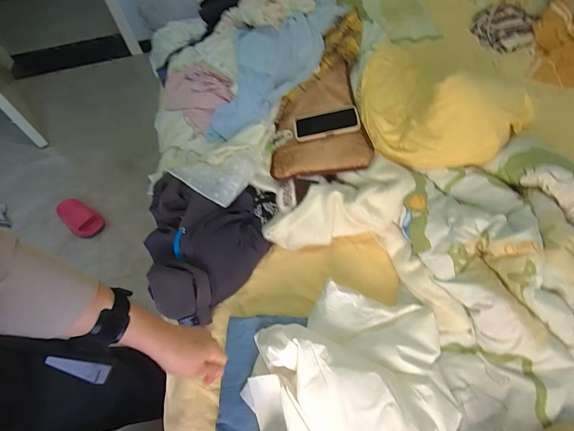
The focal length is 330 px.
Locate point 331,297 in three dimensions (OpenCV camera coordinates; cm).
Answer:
(9.0, 16.7, 66.6)

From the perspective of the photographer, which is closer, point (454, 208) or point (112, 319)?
point (112, 319)

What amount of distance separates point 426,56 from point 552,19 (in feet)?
1.41

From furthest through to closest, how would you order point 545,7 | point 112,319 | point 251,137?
point 545,7
point 251,137
point 112,319

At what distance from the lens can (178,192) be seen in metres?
0.83

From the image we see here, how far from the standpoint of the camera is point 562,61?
1.13m

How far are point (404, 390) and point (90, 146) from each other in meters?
1.88

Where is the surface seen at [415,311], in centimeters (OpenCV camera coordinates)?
(25.9, 19.4, 66.2)

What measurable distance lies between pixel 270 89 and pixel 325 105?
0.17m

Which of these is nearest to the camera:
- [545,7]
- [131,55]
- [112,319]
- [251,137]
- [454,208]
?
[112,319]

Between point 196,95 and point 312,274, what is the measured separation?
2.165 feet

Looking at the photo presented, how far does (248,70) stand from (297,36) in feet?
0.56

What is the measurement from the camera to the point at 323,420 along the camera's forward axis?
0.51 metres

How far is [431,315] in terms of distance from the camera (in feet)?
2.08

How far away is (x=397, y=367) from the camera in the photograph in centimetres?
58.8

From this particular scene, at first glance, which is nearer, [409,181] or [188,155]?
[409,181]

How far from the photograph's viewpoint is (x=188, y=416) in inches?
25.58

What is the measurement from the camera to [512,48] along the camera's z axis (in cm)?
119.8

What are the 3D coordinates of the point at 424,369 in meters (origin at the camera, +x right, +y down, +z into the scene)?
(0.243, 0.271, 0.579)

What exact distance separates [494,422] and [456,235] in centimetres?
33.6

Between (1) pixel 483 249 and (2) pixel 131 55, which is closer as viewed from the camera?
(1) pixel 483 249

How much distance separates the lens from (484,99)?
77.8 cm

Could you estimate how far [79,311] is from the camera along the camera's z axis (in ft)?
1.13
